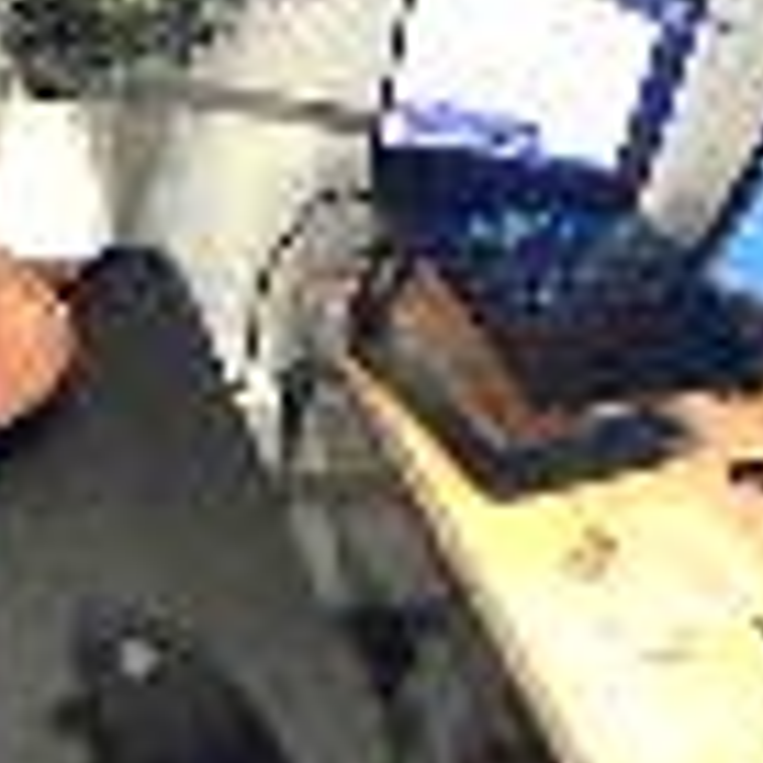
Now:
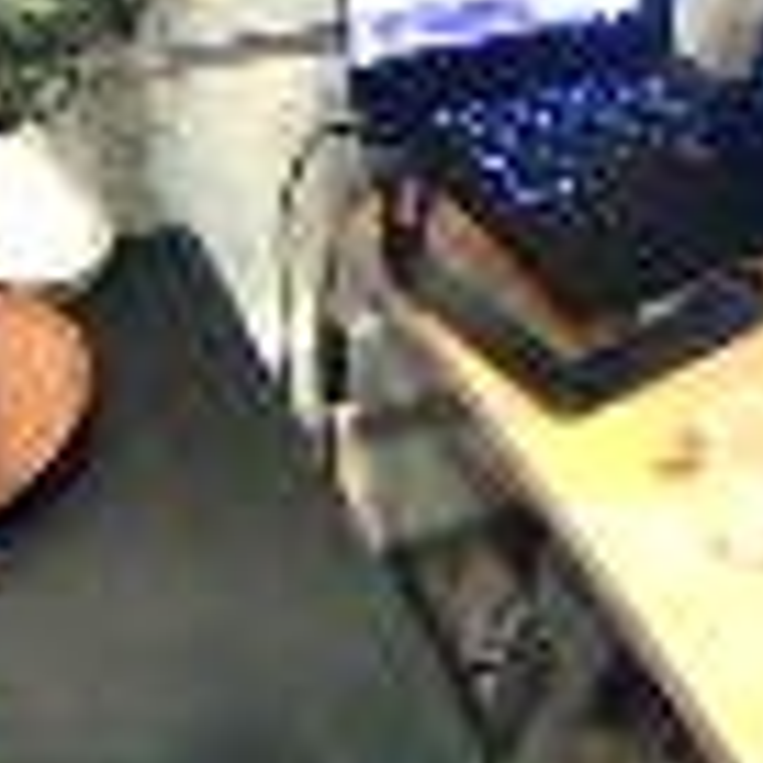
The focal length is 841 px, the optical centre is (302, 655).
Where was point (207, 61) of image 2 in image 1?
[233, 107]
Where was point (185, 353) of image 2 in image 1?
[169, 351]
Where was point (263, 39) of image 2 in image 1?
[289, 102]
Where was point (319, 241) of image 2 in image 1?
[293, 297]
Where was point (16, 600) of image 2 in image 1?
out of view
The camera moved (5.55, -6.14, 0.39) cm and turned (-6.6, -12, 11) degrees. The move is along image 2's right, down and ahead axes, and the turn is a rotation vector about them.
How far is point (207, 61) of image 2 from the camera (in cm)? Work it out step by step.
Same point in image 1: (233, 107)
Lens distortion: too large to triangulate
Depth ≈ 63.3 cm
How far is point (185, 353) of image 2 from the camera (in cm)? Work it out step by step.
Same point in image 1: (169, 351)
Lens distortion: too large to triangulate
Depth ≈ 62.5 cm
